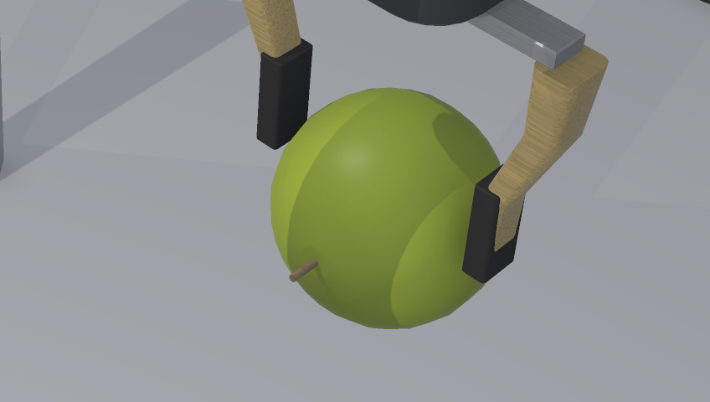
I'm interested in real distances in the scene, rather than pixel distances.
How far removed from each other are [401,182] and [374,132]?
0.059ft

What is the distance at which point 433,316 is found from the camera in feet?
1.909

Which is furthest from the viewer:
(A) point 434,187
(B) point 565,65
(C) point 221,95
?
(C) point 221,95

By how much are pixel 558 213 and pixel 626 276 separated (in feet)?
0.404

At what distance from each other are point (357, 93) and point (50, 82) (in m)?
1.782

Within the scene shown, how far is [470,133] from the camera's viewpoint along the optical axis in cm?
57.8

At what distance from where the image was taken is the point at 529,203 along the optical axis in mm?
2236

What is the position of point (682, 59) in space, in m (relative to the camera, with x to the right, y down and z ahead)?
(0.429, -0.186, 2.493)

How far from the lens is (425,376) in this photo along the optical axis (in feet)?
6.569

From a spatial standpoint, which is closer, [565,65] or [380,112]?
[565,65]

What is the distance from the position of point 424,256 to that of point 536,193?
170.1cm

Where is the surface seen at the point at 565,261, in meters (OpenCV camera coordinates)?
(0.239, 0.069, 2.163)

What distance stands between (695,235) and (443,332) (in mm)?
358

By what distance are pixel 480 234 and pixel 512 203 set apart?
0.014 meters

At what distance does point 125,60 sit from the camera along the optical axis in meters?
2.375

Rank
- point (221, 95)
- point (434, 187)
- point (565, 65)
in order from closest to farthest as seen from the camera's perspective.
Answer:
1. point (565, 65)
2. point (434, 187)
3. point (221, 95)

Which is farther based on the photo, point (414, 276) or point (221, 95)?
point (221, 95)

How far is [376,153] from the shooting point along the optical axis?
56.1cm

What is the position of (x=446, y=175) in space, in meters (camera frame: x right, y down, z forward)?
(0.027, -0.008, 0.562)

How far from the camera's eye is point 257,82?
2366mm

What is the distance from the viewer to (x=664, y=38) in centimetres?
252.5

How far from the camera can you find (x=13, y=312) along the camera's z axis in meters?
2.016

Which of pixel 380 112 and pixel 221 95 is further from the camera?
pixel 221 95
